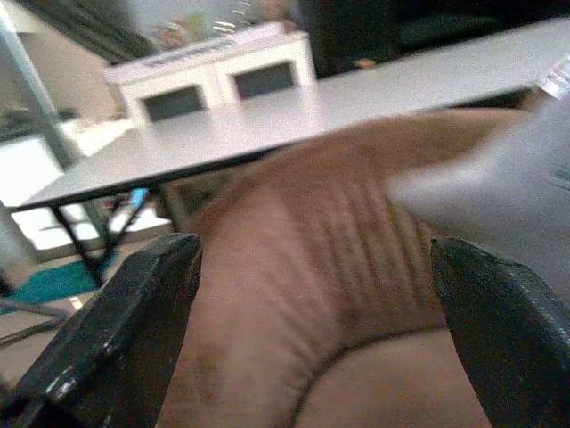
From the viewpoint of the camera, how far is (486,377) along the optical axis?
7.7 centimetres

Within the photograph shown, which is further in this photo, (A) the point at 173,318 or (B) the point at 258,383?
(B) the point at 258,383

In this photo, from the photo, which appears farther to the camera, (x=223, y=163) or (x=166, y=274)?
(x=223, y=163)

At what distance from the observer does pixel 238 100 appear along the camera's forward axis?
133.3cm

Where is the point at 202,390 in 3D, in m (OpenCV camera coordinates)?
(-0.112, 0.228, 0.467)

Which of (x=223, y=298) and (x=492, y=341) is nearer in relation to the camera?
(x=492, y=341)

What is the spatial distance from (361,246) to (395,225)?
73 mm

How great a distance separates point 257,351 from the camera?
0.533 m

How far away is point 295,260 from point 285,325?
0.107m

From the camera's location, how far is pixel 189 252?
0.296 ft

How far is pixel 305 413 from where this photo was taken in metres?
0.589

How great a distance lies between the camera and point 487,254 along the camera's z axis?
84mm

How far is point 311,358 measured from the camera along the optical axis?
63.3 centimetres

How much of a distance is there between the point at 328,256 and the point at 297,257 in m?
0.055

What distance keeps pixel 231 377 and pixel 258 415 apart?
79 millimetres

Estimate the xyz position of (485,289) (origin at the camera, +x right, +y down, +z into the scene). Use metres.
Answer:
(0.041, 0.016, 0.075)

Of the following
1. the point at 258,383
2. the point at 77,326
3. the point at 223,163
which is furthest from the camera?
the point at 223,163

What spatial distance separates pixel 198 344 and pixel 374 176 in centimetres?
40.2

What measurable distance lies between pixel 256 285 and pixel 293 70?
3.188 feet

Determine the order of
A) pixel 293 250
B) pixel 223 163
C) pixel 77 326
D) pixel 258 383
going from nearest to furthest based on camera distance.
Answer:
pixel 77 326
pixel 258 383
pixel 293 250
pixel 223 163

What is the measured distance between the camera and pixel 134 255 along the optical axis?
0.079 meters

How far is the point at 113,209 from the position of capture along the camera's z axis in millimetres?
973

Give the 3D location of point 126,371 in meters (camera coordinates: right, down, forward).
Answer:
(-0.028, 0.027, 0.062)
